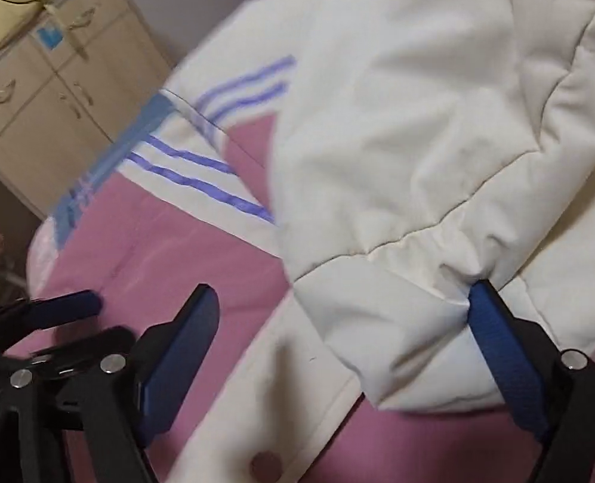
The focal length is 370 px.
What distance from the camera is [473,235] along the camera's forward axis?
0.103 meters

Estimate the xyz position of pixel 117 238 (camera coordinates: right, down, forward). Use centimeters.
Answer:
(-14.6, 0.2, 27.3)

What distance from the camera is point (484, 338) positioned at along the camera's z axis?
9.4 cm

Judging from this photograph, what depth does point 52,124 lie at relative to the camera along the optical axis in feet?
3.656

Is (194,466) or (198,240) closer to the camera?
(194,466)

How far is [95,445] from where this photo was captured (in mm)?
54

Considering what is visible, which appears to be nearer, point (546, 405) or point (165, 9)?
point (546, 405)

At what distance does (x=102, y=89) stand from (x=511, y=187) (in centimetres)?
149.3

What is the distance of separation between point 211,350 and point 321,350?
0.197 ft

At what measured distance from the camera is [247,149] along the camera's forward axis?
0.696ft

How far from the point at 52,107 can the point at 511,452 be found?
1505 mm

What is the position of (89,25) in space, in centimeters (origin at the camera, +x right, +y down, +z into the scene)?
(-82.3, -76.0, 105.2)

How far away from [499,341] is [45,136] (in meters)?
1.496

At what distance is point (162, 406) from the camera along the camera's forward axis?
8.0 centimetres

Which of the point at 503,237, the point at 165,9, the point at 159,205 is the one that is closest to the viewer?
the point at 503,237

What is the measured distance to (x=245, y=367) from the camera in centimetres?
16.9

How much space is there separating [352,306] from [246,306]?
0.279 feet

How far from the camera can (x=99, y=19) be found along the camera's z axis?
1069 millimetres

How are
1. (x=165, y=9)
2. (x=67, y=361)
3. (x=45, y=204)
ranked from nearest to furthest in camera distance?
(x=67, y=361)
(x=45, y=204)
(x=165, y=9)

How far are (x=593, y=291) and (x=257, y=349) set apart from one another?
0.143 meters

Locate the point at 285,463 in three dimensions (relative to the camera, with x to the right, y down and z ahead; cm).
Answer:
(-0.8, 9.4, 13.5)

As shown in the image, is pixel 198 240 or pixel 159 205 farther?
pixel 159 205

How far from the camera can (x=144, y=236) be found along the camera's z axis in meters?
0.257
